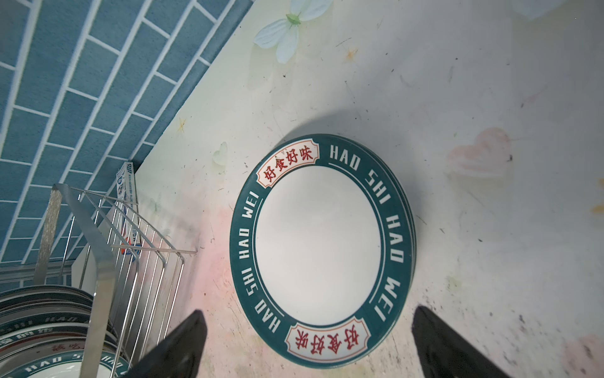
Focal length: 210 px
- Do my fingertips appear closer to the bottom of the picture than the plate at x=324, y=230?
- Yes.
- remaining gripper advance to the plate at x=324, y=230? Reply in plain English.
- I'd say 10.9 centimetres.
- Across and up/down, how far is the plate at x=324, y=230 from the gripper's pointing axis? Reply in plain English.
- You'd move 1.9 centimetres to the right and 3.2 centimetres down.
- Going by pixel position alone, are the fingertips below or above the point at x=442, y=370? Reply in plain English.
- The fingertips appear above the point at x=442, y=370 in the image.
